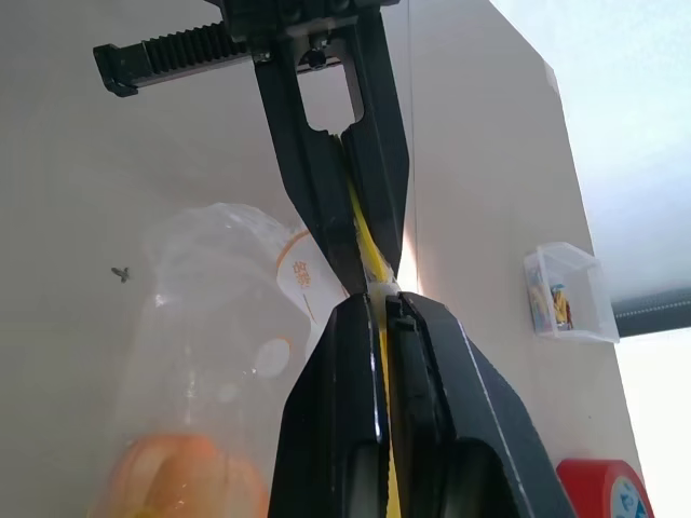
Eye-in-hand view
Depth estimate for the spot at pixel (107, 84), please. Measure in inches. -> Somewhere near 5.0 inches.
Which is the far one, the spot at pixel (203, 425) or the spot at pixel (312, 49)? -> The spot at pixel (203, 425), it's more distant.
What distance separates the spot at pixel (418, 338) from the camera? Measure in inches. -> About 2.9 inches from the camera.
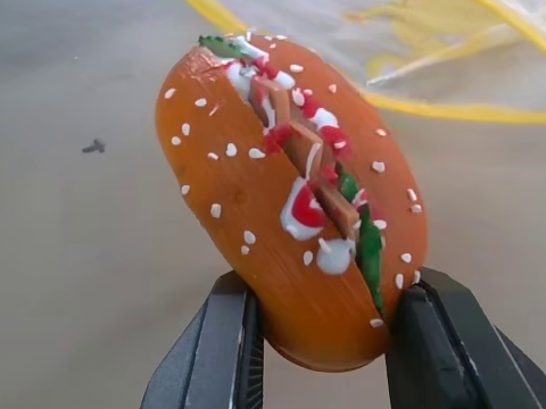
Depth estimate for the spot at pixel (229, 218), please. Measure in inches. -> Somewhere near 3.0 inches.
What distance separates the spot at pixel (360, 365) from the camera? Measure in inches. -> About 2.9 inches from the camera.
